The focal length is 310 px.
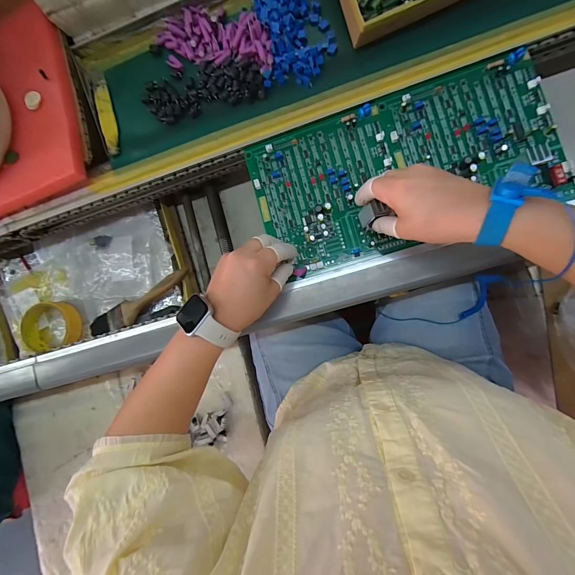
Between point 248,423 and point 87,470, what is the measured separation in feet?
1.201

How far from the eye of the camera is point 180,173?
434 millimetres

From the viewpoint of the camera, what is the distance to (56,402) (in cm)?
68.6

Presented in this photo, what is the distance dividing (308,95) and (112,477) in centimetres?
46.9

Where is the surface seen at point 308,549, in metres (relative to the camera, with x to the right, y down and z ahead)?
(0.014, 0.175, 0.208)

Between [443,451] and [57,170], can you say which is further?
[57,170]

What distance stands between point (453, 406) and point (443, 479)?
6.6 cm

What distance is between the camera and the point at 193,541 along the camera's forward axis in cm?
23.9

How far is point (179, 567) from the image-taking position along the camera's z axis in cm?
22.2

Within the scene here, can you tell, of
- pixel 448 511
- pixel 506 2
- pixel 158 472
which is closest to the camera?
pixel 448 511

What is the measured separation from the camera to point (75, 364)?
1.377ft

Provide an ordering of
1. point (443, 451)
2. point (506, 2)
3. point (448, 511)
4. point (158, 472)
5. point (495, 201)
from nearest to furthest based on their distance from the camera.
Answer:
point (448, 511), point (443, 451), point (495, 201), point (158, 472), point (506, 2)

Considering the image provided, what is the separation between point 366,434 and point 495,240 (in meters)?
0.198

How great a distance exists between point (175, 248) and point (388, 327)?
391 millimetres

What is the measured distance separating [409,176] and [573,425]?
0.791 feet

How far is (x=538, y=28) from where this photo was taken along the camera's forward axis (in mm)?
352

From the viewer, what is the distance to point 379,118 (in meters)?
0.390

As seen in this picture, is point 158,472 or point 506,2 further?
point 506,2

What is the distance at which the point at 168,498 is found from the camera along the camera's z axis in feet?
0.870

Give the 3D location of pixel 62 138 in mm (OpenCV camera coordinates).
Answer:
(-298, -197, 411)

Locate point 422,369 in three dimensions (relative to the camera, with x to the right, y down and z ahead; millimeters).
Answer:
(160, 97, 368)

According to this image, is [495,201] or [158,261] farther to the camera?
[158,261]

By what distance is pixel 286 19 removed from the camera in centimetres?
39.2
